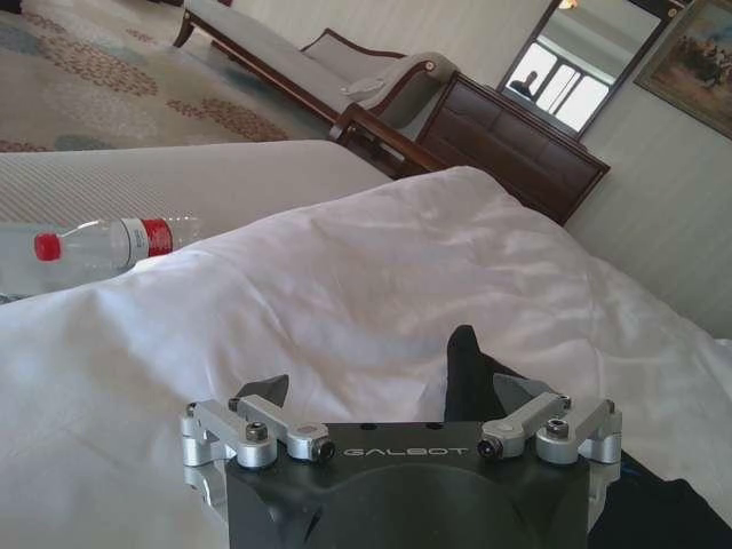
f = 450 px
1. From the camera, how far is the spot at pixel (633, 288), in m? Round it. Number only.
1.3
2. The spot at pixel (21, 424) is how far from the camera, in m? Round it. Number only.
0.2
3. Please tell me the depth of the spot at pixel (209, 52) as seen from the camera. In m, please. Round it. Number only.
3.6
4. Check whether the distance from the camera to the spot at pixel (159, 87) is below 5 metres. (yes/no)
Yes
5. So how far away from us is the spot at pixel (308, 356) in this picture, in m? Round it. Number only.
0.4
